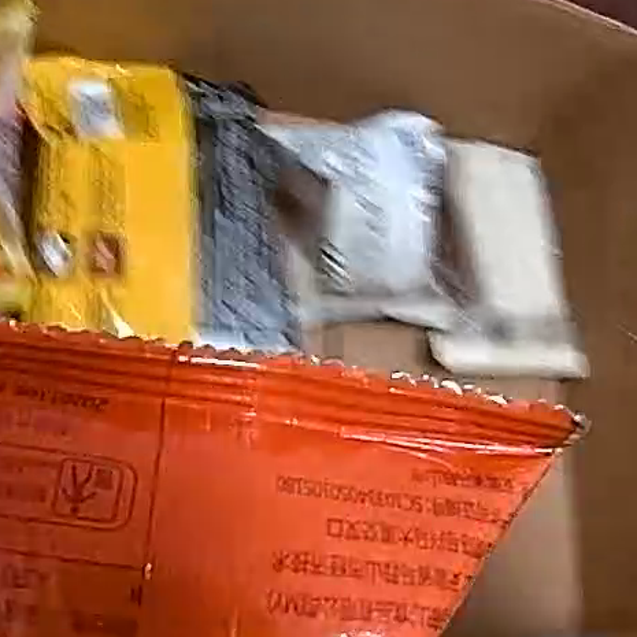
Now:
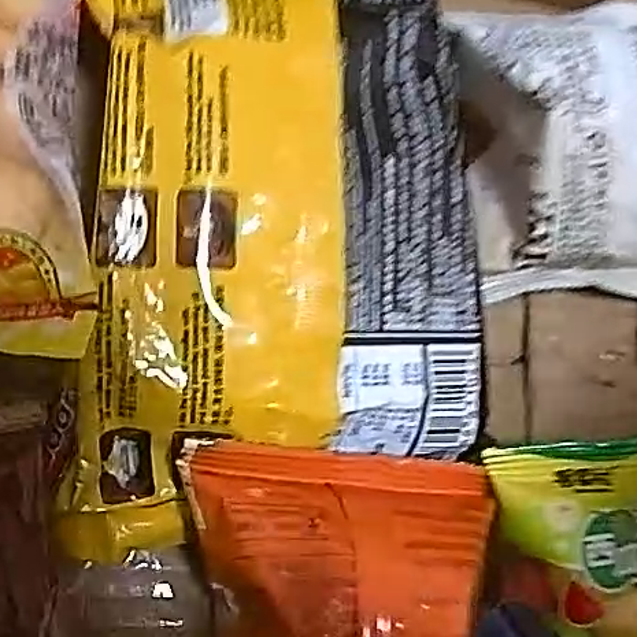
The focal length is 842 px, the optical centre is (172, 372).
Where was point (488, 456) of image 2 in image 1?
hidden
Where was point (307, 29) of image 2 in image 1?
[170, 134]
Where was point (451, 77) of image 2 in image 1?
[267, 166]
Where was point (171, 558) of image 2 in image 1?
hidden
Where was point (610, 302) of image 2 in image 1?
[396, 328]
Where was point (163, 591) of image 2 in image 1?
hidden
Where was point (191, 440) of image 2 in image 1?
hidden
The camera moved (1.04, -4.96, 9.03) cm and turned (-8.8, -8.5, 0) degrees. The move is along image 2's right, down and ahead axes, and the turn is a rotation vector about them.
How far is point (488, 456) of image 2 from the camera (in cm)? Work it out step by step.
In image 1: hidden, so can't triangulate
Depth by eye: about 20.0 cm
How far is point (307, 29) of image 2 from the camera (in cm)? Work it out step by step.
In image 1: (170, 134)
Lens distortion: too large to triangulate
Depth by eye: about 18.3 cm
